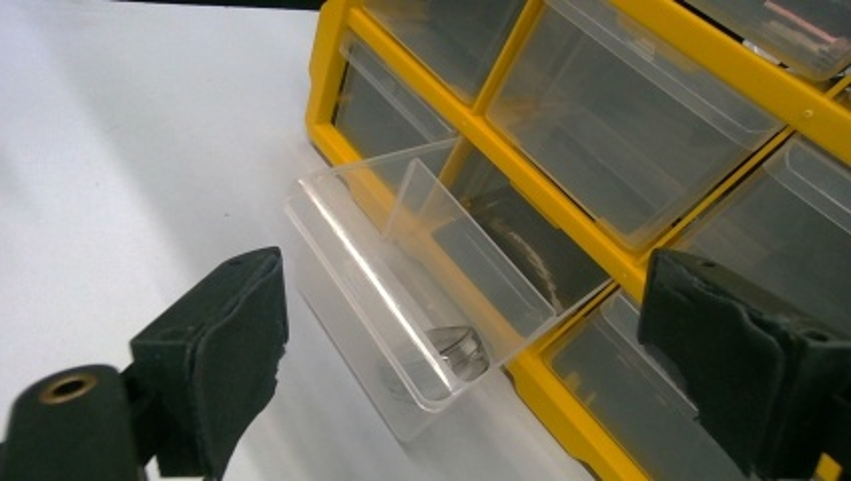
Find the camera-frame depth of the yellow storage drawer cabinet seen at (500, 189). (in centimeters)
26.0 centimeters
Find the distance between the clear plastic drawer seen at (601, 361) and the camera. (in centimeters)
24.5 centimeters
